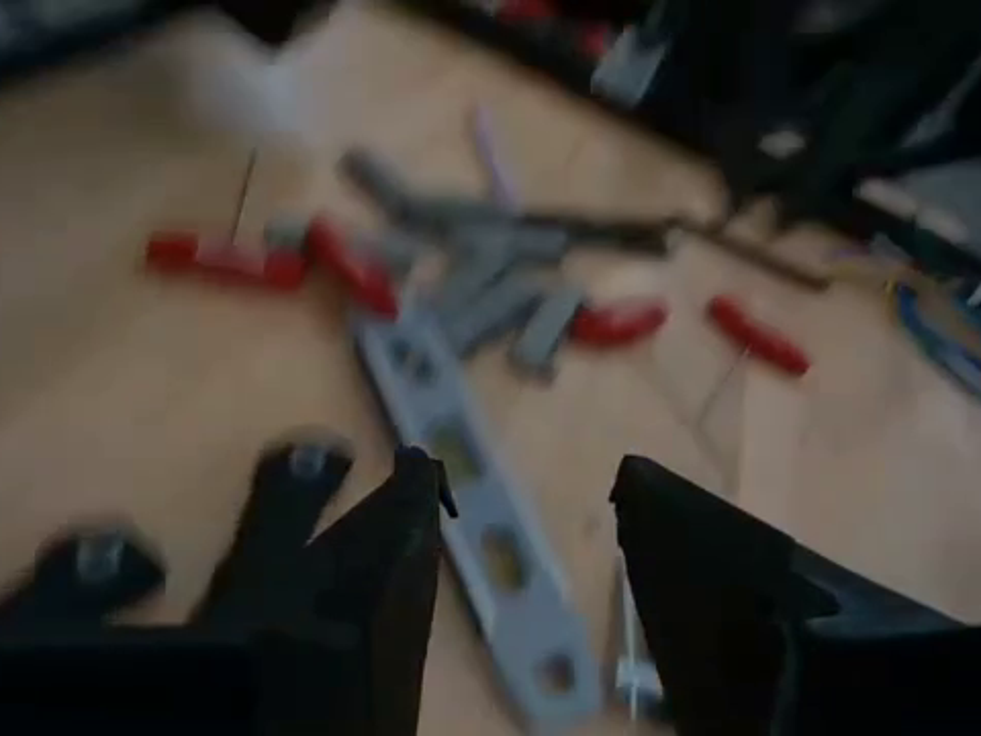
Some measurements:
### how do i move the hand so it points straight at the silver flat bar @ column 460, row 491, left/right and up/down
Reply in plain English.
Before approaching the silver flat bar @ column 460, row 491, the arm must first move 1.2 cm left and 9.1 cm down.

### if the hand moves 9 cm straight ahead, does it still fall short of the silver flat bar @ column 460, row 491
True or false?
true

